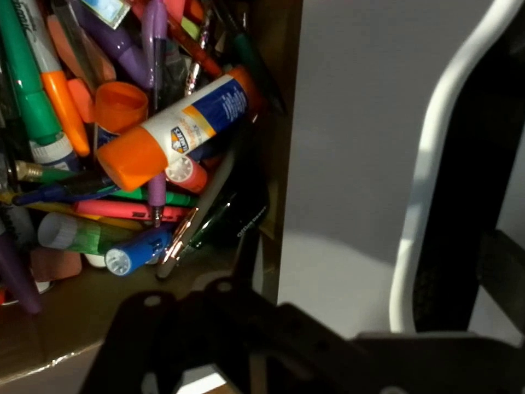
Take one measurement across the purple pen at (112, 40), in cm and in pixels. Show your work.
True size ≈ 1.7 cm
Endpoints: (103, 50), (125, 29)
Size in the image = √((125 − 103)² + (50 − 29)²) = 30 px
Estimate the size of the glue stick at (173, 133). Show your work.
True size ≈ 9.8 cm
Endpoints: (107, 174), (253, 84)
Size in the image = √((253 − 107)² + (174 − 84)²) = 172 px
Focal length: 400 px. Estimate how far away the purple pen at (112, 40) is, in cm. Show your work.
Distance = focal length × true size / size in the image = 400 × 1.7 / 30 = 22.7 cm
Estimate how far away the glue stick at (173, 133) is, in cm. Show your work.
Distance = focal length × true size / size in the image = 400 × 9.8 / 172 = 22.8 cm
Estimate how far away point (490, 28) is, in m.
0.133
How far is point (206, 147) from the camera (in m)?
0.256
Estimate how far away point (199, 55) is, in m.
0.248
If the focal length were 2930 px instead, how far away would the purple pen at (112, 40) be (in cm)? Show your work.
Distance = focal length × true size / size in the image = 2930 × 1.7 / 30 = 166.0 cm
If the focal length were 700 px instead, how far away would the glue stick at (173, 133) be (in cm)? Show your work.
Distance = focal length × true size / size in the image = 700 × 9.8 / 172 = 39.9 cm
